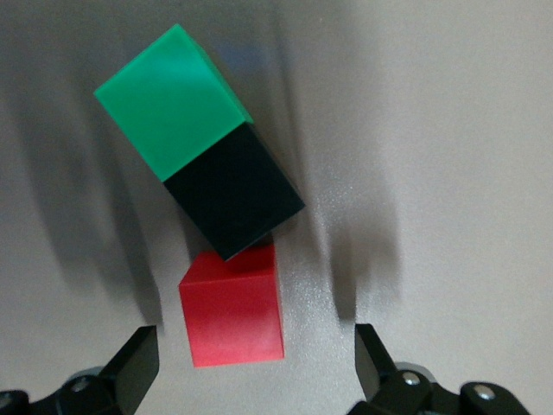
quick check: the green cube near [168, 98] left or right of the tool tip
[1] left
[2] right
[1] left
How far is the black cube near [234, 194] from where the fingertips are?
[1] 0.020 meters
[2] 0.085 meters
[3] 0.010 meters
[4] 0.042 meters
[2] 0.085 meters
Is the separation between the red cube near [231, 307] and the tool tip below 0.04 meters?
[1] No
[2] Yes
[1] No
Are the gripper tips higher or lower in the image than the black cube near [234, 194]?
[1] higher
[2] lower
[2] lower
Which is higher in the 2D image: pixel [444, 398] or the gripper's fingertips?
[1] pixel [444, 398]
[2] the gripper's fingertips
[2] the gripper's fingertips
